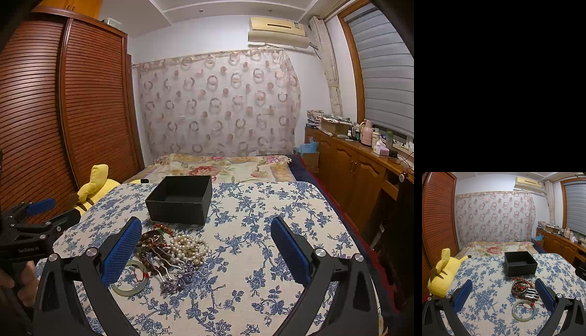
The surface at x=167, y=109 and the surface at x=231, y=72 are 1.03 meters apart.
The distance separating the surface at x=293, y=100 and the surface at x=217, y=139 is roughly 1.24 meters.
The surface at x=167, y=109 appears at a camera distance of 2.12 meters.
